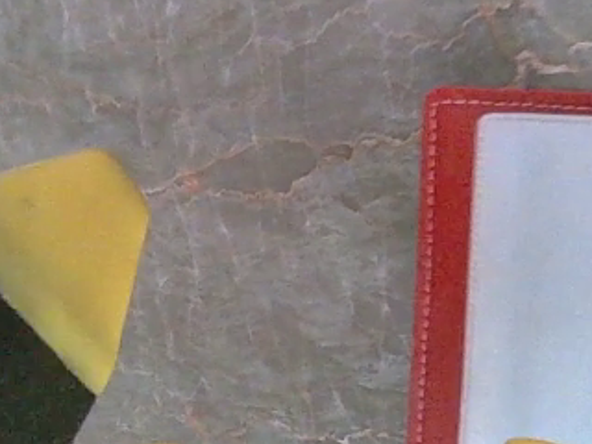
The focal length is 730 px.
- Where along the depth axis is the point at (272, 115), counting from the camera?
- 0.214 meters
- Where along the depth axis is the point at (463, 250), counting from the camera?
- 0.178 meters
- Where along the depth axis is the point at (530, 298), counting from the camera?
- 0.167 meters
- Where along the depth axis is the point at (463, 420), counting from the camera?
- 0.187 meters
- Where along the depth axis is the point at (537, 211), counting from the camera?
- 0.163 meters
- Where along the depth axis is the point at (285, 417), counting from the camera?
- 0.233 meters
